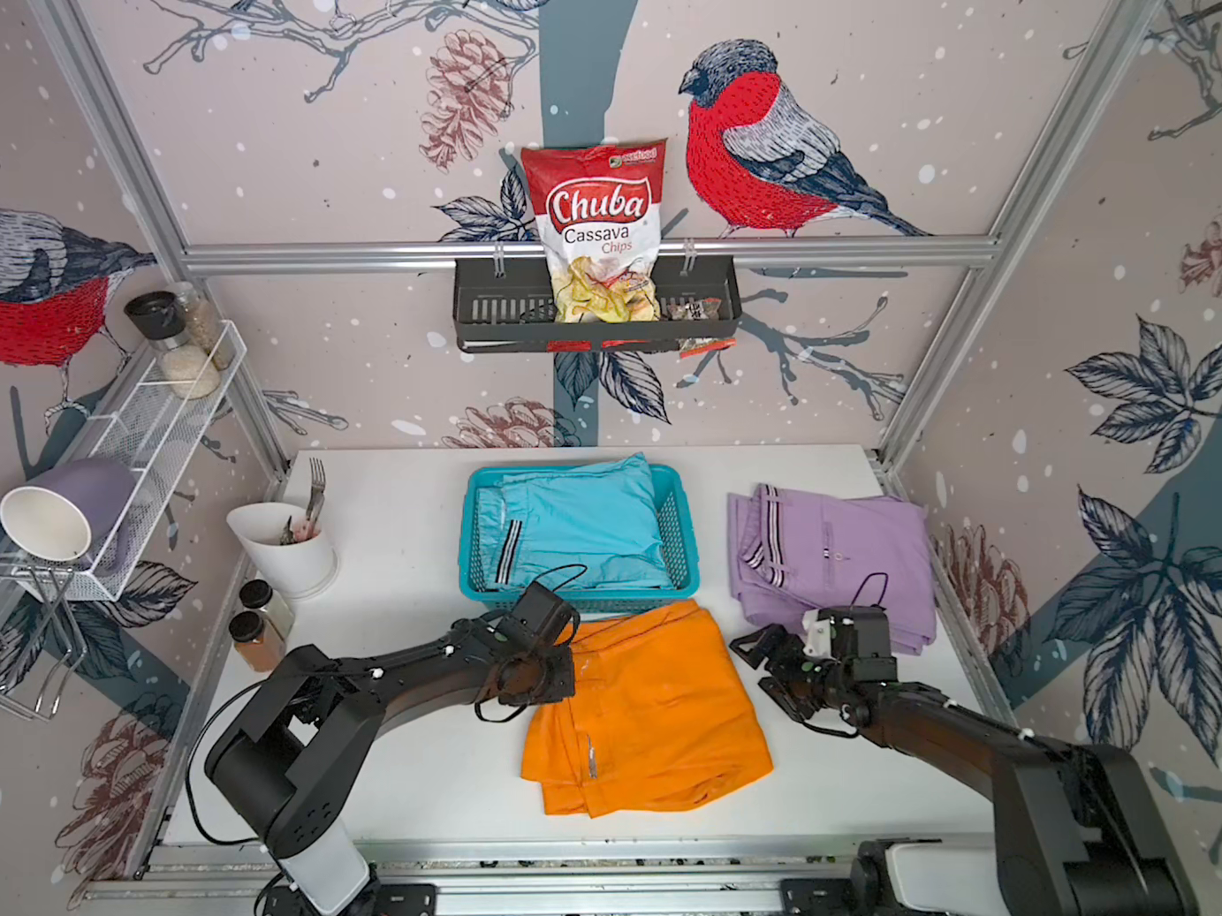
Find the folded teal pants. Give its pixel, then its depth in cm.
(593, 525), 103.1 cm
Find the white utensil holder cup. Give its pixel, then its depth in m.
(306, 568), 0.990 m
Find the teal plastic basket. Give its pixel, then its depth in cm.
(678, 537), 99.4 cm
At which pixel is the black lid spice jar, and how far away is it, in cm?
(159, 314), 79.5 cm
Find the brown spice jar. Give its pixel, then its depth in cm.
(259, 644), 91.5 cm
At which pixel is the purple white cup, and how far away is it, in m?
(63, 512), 0.619 m
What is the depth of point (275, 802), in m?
0.452
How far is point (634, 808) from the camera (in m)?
0.817
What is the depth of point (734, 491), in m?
1.159
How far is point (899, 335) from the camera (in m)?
1.106
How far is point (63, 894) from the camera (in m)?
0.753
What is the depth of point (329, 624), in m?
1.013
